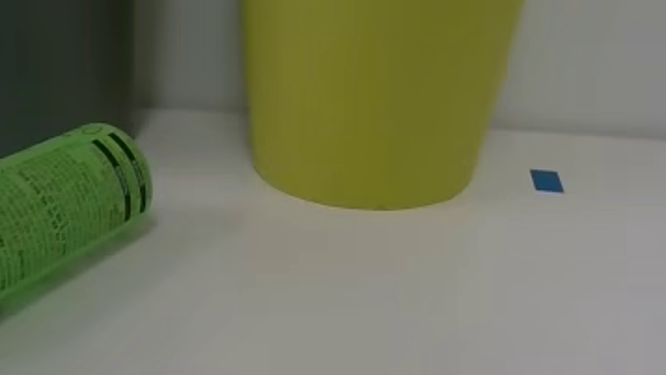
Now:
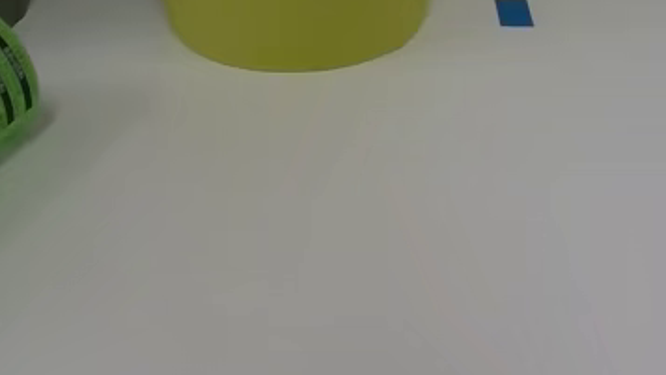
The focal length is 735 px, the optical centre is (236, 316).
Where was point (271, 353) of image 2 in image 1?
out of view
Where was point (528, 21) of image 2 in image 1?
[559, 188]
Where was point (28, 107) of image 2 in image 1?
[142, 210]
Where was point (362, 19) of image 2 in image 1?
[422, 171]
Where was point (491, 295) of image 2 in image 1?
out of view
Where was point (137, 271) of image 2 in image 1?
[229, 343]
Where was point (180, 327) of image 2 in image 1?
out of view
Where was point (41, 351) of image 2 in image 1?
out of view
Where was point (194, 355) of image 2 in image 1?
out of view
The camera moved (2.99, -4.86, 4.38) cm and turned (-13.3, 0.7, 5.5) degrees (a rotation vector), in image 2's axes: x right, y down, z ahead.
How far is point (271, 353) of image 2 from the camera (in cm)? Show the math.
In image 1: out of view, so can't triangulate
Estimated depth ≈ 26.3 cm
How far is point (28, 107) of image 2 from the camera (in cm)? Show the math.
In image 1: (142, 210)
Lens distortion: small
Corrected for the turn = (142, 210) rotated by (13.3, -0.7, -5.5) degrees = (108, 37)
Parallax in x = 108 - 28 = 80 px
Pixels from centre = 108 - 236 = -128 px
Depth = (focal length * move right - pixels from centre * move ahead) / parallax = (735 * 2.99 - (-128) * 4.38) / 80 = (2197.65 - (-560.64)) / 80 = 2758.29 / 80 = 34.5 cm
